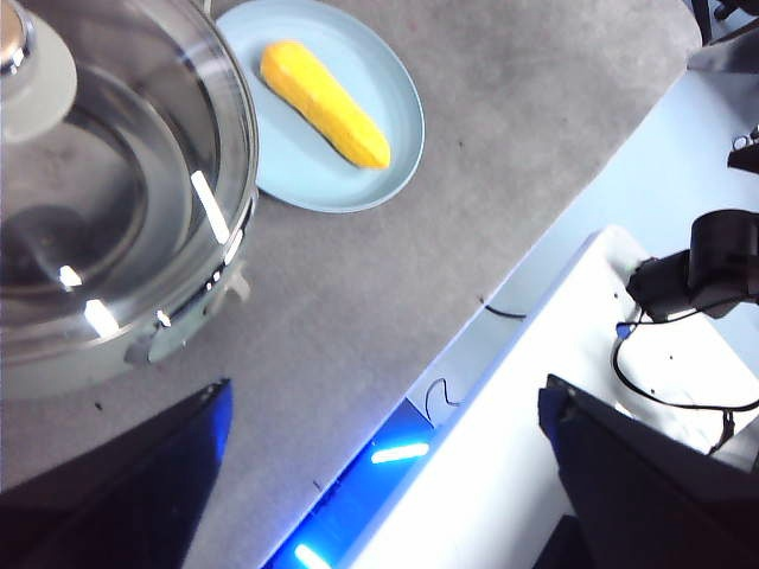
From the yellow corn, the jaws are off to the right as seen in the photo.
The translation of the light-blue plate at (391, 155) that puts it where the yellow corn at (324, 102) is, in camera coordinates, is 6 cm left, 3 cm up and 5 cm back.
